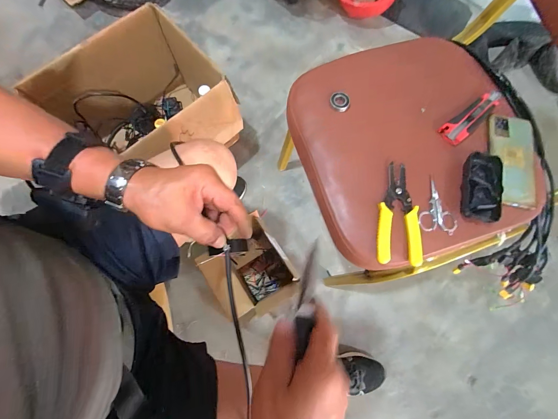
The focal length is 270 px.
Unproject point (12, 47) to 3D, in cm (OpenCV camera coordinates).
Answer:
(-102.7, -62.5, 105.4)

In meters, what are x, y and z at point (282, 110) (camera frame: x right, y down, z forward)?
(0.012, -0.346, 0.959)

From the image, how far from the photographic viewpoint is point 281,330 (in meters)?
0.245

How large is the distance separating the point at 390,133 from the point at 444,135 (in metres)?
0.091

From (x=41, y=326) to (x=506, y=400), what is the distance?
107.2 cm

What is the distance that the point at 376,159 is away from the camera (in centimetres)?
44.6

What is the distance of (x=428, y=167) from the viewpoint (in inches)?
17.66

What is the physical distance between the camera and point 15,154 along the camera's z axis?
0.265 m

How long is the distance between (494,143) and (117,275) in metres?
0.638

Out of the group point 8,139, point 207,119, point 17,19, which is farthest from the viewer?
point 17,19

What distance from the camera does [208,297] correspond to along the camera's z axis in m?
0.826

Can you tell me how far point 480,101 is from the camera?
0.472m

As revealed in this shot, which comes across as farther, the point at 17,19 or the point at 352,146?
the point at 17,19

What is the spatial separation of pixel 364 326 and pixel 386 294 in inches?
4.73

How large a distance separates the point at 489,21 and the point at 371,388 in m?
0.873

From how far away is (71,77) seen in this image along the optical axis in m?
0.721

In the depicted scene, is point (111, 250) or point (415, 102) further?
point (415, 102)

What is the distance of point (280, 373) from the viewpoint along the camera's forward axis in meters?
0.219

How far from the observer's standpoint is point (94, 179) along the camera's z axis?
279 millimetres

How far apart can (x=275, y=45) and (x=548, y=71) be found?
98.7cm

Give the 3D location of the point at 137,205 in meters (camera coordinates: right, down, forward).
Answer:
(-0.139, -0.004, 0.270)

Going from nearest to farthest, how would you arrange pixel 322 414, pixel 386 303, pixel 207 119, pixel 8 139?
pixel 322 414
pixel 8 139
pixel 207 119
pixel 386 303

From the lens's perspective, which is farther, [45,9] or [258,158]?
[45,9]
